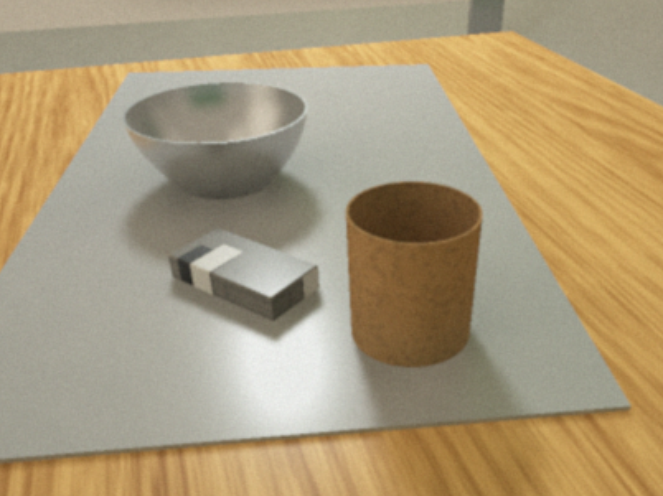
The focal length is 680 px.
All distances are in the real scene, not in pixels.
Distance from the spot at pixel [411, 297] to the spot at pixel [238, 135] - 0.294 meters
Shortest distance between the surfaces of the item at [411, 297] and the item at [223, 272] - 0.032 meters
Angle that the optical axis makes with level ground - 30°
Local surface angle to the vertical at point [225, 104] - 22°
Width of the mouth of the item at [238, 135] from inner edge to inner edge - 0.125 meters
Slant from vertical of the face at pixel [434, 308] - 1°
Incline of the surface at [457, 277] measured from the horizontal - 89°
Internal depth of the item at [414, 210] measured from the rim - 0.067 meters
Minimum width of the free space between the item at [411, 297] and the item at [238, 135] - 0.132 meters
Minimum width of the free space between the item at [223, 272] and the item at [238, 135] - 0.050 meters
